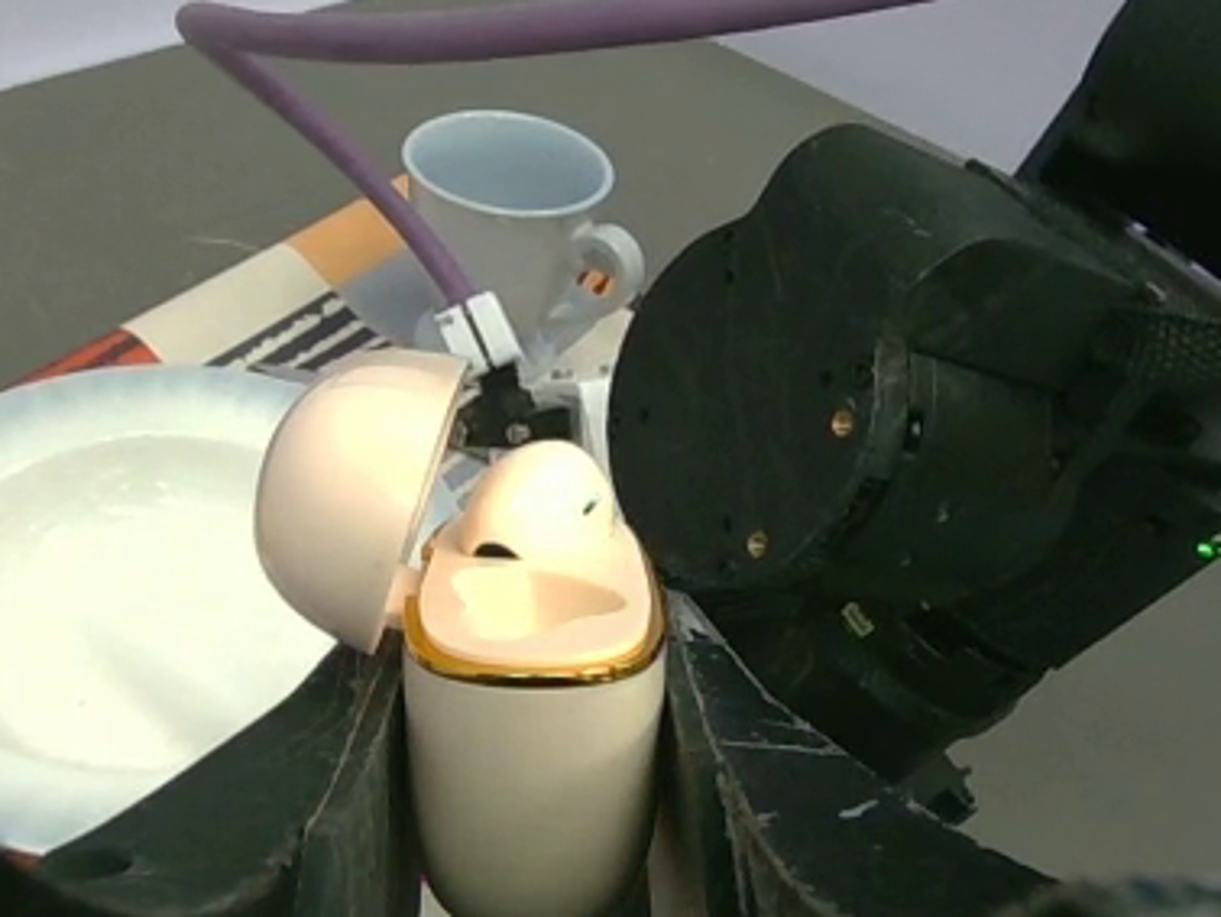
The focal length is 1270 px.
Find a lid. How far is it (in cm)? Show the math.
Position in the image: (357, 497)
Endpoints: (308, 618), (383, 353)
Span in pixels = sqrt((383 - 308)^2 + (618 - 353)^2) = 275 px
Real span: about 2.4 cm
Distance = focal length * real span / span in pixels = 1270 * 2.4 / 275 = 11.1 cm
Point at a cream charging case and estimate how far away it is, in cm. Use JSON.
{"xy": [529, 769], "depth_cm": 10.2}
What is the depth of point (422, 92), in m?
0.78
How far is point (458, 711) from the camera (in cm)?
10.2
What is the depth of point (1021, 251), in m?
0.17
